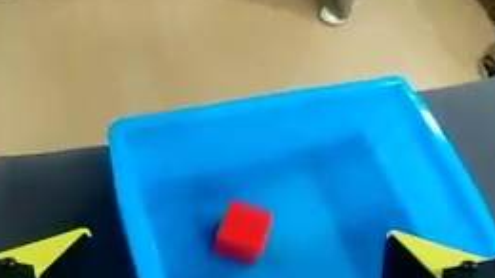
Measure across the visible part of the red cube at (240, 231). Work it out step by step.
Real size ≈ 3.3 cm
Endpoints: (217, 224), (268, 240)
Size in the image = √((268 − 217)² + (240 − 224)²) = 53 px
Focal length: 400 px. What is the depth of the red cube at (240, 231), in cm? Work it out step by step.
Distance = focal length × real size ÷ size in the image = 400 × 3.3 ÷ 53 = 24.9 cm
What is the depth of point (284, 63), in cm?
143.9
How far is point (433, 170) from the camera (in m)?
0.269
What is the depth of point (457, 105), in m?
0.399
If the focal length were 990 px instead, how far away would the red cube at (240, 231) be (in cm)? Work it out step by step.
Distance = focal length × real size ÷ size in the image = 990 × 3.3 ÷ 53 = 61.6 cm
